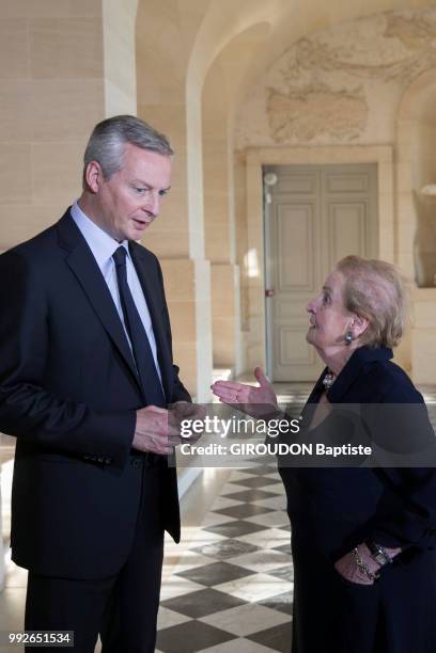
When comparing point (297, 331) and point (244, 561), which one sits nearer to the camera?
point (244, 561)

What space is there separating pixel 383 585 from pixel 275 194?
38.4ft

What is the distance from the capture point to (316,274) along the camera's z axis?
45.2 feet

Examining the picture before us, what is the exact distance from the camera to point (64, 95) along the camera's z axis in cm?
549

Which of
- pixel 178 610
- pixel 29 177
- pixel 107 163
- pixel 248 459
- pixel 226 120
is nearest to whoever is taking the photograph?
pixel 107 163

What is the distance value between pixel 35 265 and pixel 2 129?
143 inches

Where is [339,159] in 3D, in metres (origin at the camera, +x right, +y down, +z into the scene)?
(1.78, -2.45, 13.24)

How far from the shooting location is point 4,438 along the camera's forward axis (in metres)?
6.25

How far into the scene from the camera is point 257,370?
8.40ft

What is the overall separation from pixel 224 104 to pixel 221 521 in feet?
25.4

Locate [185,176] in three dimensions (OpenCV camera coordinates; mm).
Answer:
(-324, -1492, 8984)

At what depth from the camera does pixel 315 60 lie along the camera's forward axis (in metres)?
13.2

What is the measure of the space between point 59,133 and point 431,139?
30.3 ft

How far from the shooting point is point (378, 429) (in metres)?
2.26

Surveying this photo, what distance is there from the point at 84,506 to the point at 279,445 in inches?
23.1

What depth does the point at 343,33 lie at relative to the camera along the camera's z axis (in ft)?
43.0

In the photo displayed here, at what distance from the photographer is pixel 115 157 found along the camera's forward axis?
7.30 feet

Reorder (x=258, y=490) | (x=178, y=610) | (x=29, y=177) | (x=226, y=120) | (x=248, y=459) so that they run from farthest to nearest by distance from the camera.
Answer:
1. (x=226, y=120)
2. (x=248, y=459)
3. (x=258, y=490)
4. (x=29, y=177)
5. (x=178, y=610)

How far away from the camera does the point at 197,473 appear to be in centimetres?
749

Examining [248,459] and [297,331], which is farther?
[297,331]

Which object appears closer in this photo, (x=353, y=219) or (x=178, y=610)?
(x=178, y=610)

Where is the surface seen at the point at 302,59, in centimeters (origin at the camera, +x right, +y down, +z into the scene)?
(124, -390, 1319)

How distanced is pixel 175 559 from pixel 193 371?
386 centimetres
